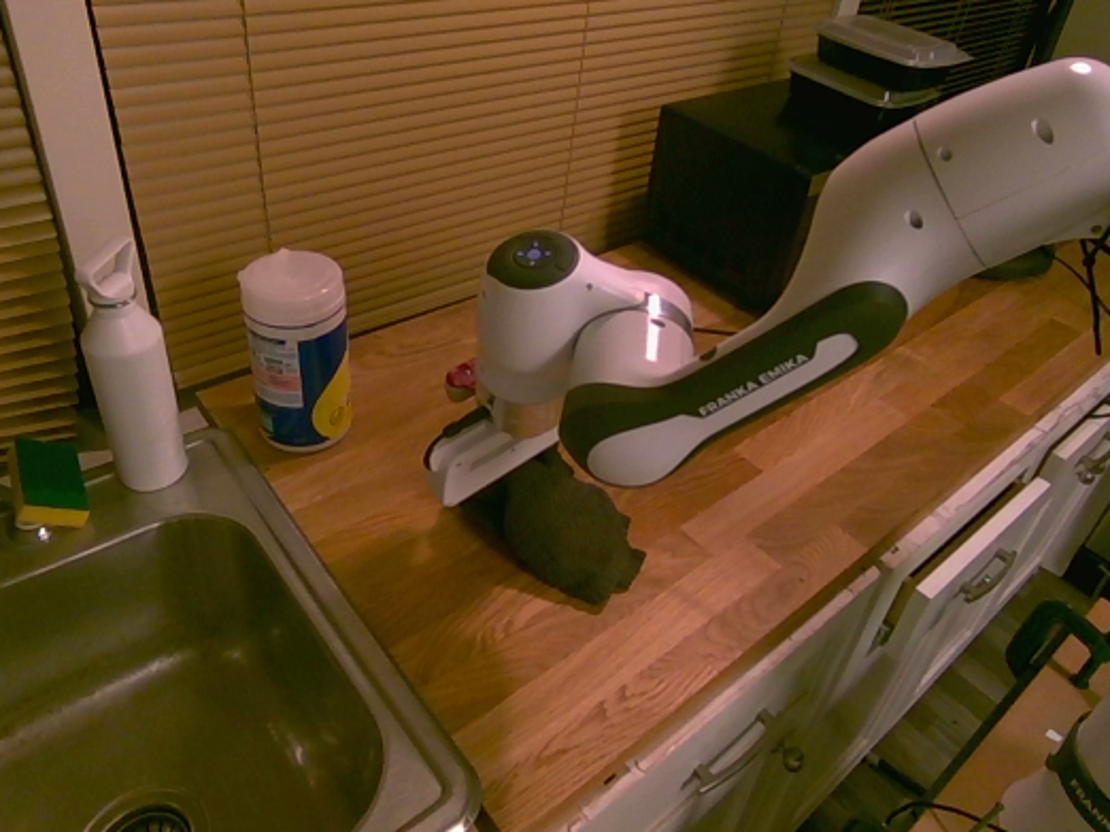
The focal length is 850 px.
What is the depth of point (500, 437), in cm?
75.4
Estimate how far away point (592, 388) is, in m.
0.617
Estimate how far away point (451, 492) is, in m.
0.762
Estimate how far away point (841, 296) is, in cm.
53.0
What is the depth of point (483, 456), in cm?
76.3
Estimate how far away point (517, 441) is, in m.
0.785
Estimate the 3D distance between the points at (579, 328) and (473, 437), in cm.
14.9
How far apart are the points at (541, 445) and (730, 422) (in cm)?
26.3
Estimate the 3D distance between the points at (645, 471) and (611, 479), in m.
0.029
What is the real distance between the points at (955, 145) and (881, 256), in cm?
7.7
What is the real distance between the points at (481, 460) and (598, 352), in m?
0.188
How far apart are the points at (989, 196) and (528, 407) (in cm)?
37.5
